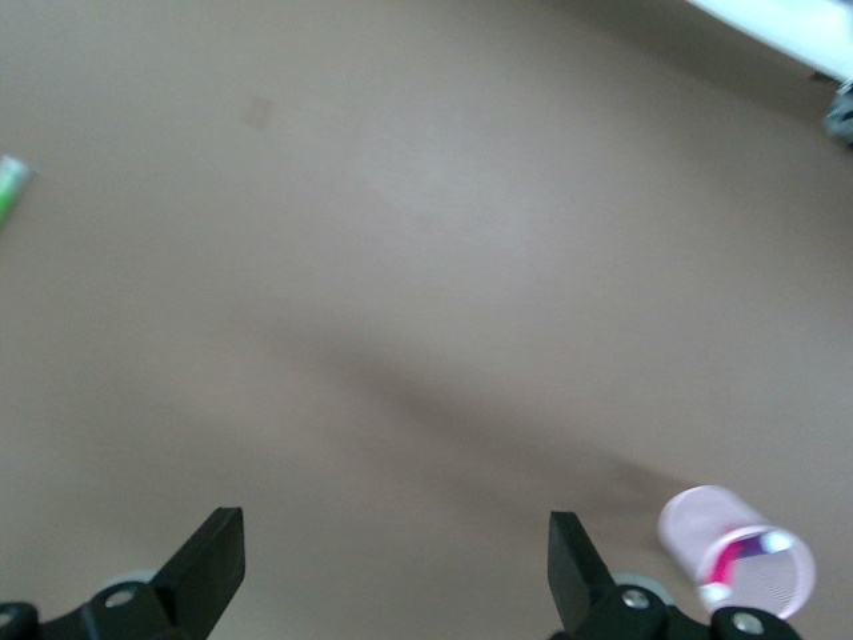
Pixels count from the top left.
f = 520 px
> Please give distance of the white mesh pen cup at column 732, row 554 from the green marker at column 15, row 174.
77.0 cm.
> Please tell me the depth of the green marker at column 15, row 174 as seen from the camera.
51.8 cm.
